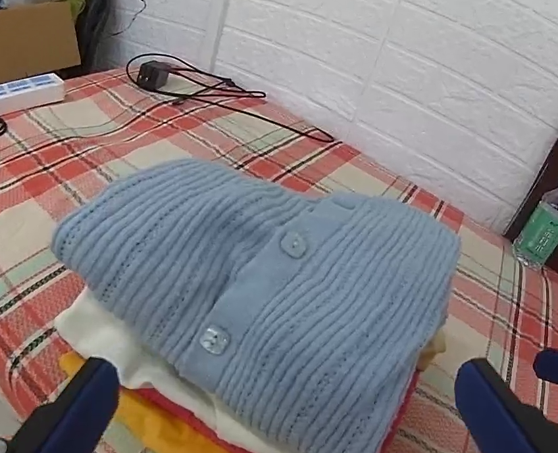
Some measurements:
Pixel (356, 99) — depth?
57.8 centimeters
More than 85 centimeters between the camera and pixel (373, 16)? Return a boolean.
False
Who is nearer to the camera, pixel (492, 288) or pixel (241, 69)?
Pixel (492, 288)
how far away is pixel (526, 155) from the camera in this shot
48.5 centimeters
